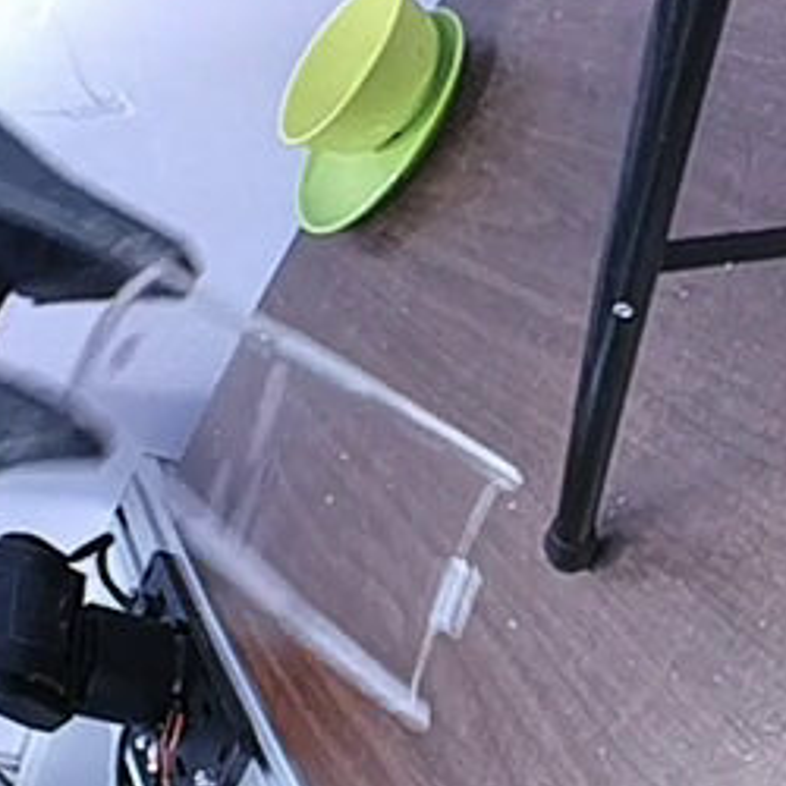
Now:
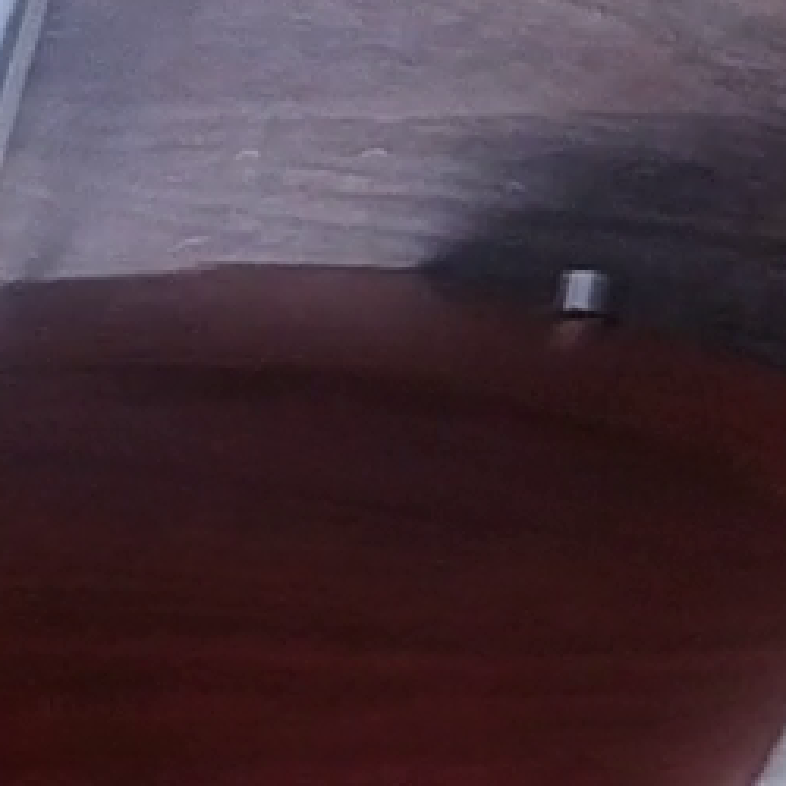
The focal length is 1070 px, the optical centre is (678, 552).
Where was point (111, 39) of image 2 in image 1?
[756, 338]
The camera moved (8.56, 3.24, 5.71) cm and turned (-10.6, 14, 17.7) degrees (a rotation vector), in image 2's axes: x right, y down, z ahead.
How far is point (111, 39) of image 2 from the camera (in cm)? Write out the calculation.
Match in image 1: (756, 338)
Lens distortion: too large to triangulate
Depth ≈ 27.3 cm
